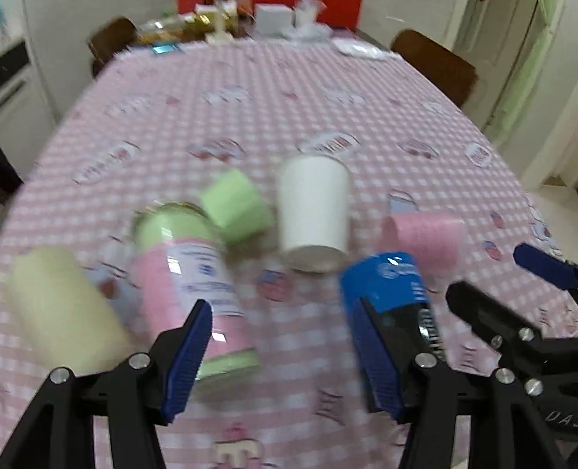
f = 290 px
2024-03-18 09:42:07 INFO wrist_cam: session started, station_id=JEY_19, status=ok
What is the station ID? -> JEY_19
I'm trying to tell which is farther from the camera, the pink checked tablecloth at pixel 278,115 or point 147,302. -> The pink checked tablecloth at pixel 278,115 is more distant.
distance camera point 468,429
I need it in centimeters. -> It's 17.2 cm away.
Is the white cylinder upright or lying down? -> Upright
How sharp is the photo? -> Rather soft and blurry
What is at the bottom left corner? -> It is a black gripper finger with visible screws.
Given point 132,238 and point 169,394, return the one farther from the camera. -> It's point 132,238.
